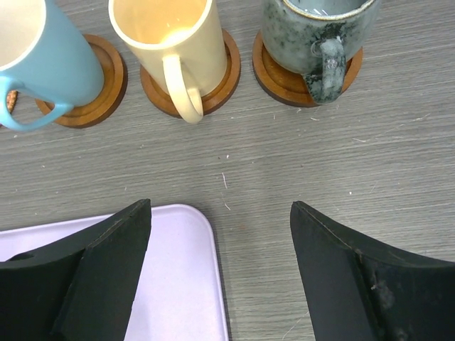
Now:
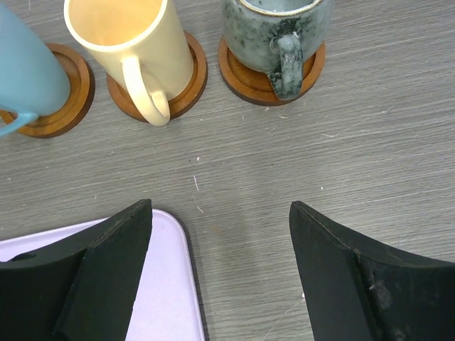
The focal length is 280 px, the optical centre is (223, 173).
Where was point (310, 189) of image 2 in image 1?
[338, 193]
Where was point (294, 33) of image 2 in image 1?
[338, 37]
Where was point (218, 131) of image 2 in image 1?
[249, 129]
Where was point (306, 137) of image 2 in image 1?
[337, 141]
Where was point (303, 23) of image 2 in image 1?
[348, 27]
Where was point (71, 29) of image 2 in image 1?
[116, 27]
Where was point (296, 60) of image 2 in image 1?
[338, 66]
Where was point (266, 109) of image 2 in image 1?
[298, 110]
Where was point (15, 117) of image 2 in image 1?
[52, 108]
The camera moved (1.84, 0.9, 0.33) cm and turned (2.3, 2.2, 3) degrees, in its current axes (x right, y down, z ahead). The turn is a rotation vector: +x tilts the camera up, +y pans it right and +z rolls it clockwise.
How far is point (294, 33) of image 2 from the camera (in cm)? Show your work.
In image 1: (338, 37)
Lens distortion: small
With the camera's turn undone = (338, 37) rotated by (-2.3, -2.2, -3) degrees = (317, 47)
Parallax in x = 317 - 294 = 23 px
Pixels from centre = 317 - 223 = 94 px
Depth = (focal length · move right - pixels from centre · move ahead) / parallax = (280 · 1.84 - 94 · 0.33) / 23 = (515.2 - 31.02) / 23 = 484.18 / 23 = 21.1 cm
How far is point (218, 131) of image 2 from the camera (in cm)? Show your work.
In image 1: (249, 129)
Lens distortion: small
With the camera's turn undone = (249, 129) rotated by (-2.3, -2.2, -3) degrees = (236, 140)
Parallax in x = 236 - 218 = 18 px
Pixels from centre = 236 - 223 = 13 px
Depth = (focal length · move right - pixels from centre · move ahead) / parallax = (280 · 1.84 - 13 · 0.33) / 18 = (515.2 - 4.29) / 18 = 510.91 / 18 = 28.4 cm
